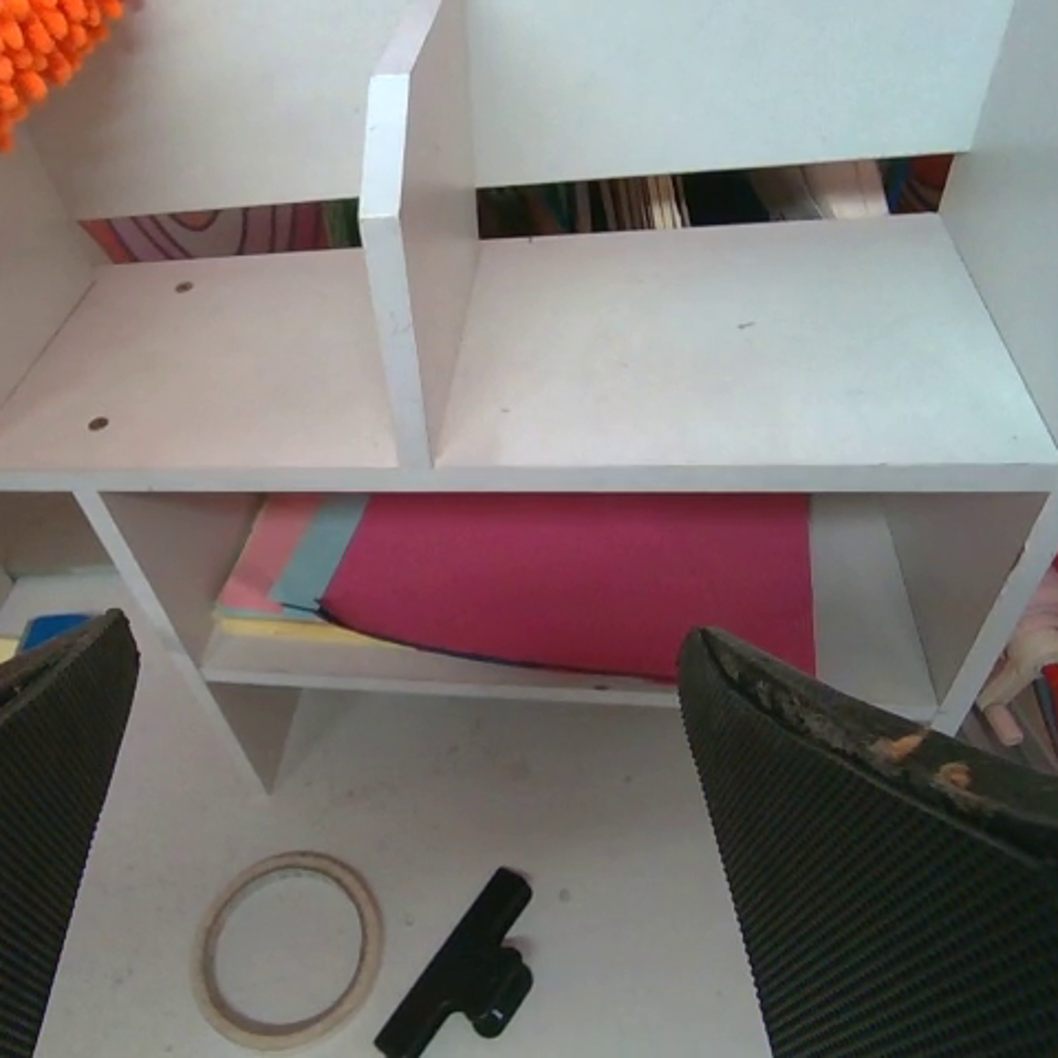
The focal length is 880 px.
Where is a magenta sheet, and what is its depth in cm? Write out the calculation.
Position in the image: (552, 583)
Opposite edges: (329, 587), (810, 587)
Apparent span = 810 − 329 = 481 px
True span ≈ 21.0 cm
Depth = focal length × true span / apparent span = 880 × 21.0 / 481 = 38.4 cm
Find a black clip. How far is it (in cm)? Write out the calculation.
Position in the image: (477, 979)
Opposite edges: (437, 955), (516, 1011)
Apparent span = √((516 − 437)² + (1011 − 955)²) = 97 px
True span ≈ 4.3 cm
Depth = focal length × true span / apparent span = 880 × 4.3 / 97 = 39.0 cm
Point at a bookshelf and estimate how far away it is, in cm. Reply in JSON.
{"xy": [913, 373], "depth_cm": 27.9}
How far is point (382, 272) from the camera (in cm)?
23.3
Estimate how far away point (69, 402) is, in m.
0.343
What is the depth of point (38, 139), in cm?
36.2
